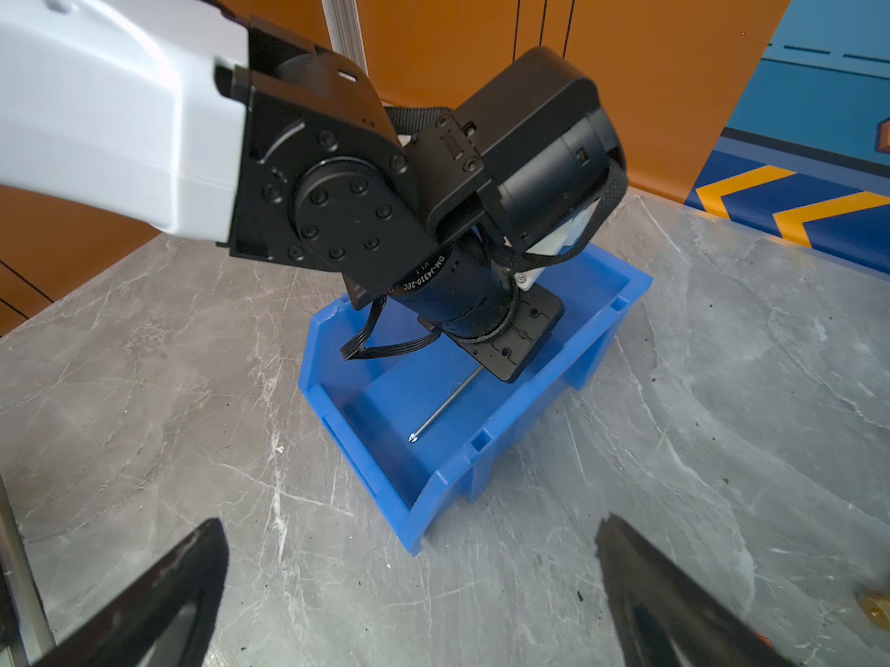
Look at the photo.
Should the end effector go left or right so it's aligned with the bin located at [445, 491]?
Right.

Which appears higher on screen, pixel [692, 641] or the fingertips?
The fingertips.

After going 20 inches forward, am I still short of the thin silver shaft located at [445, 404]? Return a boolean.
False

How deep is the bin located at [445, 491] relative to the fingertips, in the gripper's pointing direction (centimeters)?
Roughly 8.5 centimeters.

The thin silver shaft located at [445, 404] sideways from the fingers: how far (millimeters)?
34 millimeters right.

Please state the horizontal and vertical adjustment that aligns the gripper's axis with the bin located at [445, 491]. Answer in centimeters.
2.0 centimeters right, then 8.6 centimeters down.

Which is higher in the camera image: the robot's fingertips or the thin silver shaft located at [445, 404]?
The thin silver shaft located at [445, 404].

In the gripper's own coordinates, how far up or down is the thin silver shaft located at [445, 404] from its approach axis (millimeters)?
135 millimeters down.

